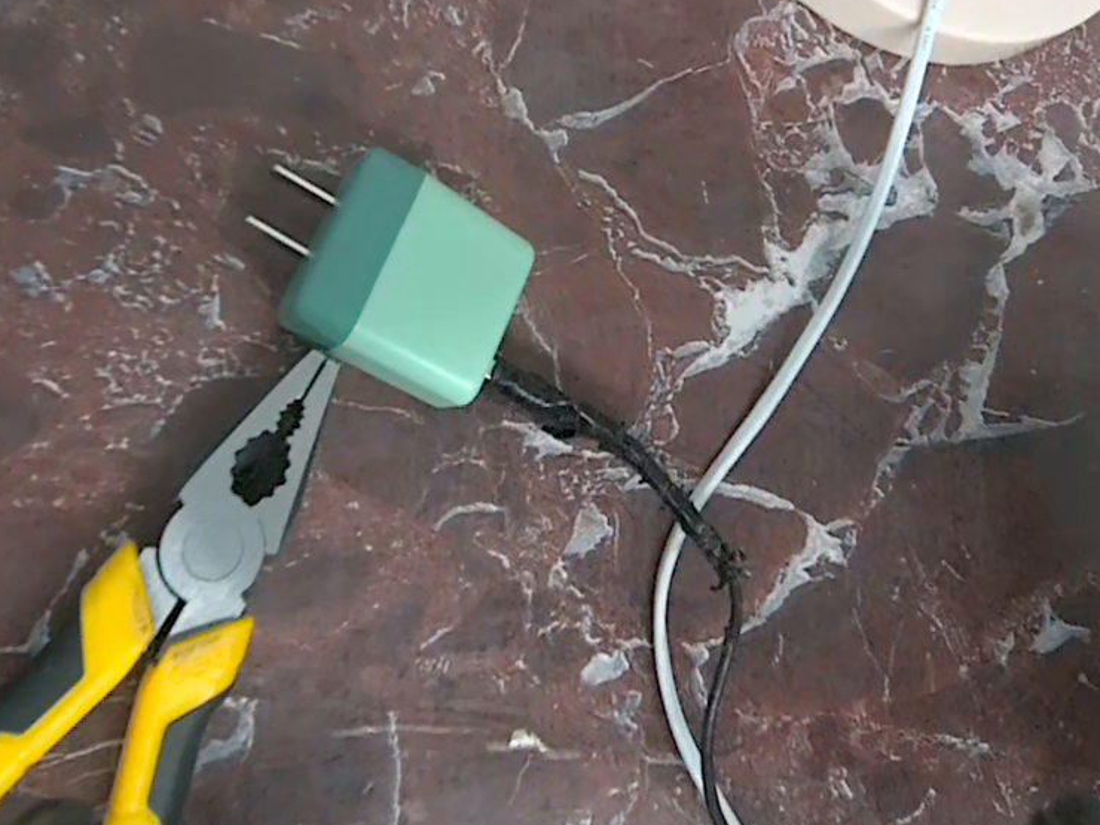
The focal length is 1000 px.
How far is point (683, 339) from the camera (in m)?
0.28
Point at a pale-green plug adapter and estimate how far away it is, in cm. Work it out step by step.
Pixel: (411, 278)
Opposite edges: (317, 232), (503, 331)
Apparent size = √((503 − 317)² + (331 − 232)²) = 211 px
Real size ≈ 4.6 cm
Distance = focal length × real size ÷ apparent size = 1000 × 4.6 ÷ 211 = 21.8 cm
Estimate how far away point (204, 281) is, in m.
0.23
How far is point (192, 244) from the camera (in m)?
0.23
